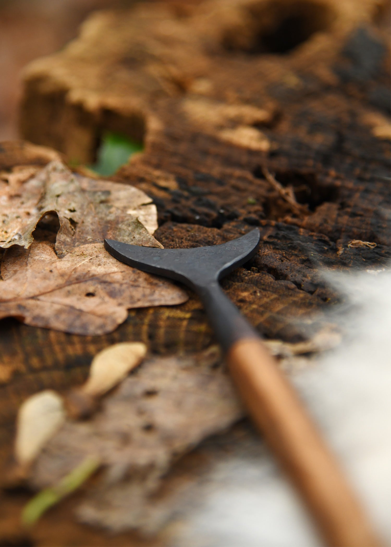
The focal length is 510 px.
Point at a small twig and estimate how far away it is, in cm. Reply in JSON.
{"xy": [284, 193], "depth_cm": 19.1}
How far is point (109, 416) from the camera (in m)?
0.118
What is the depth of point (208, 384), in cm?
12.4
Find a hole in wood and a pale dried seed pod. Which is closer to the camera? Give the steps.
Hole in wood: at (304, 186), depth ~ 19.8 cm
Pale dried seed pod: at (37, 424), depth ~ 11.5 cm
Compare the depths: 11.5 < 19.8
Closer to the camera: pale dried seed pod
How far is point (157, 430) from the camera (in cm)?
11.6
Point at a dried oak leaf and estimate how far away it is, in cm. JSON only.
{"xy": [141, 437], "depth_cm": 11.5}
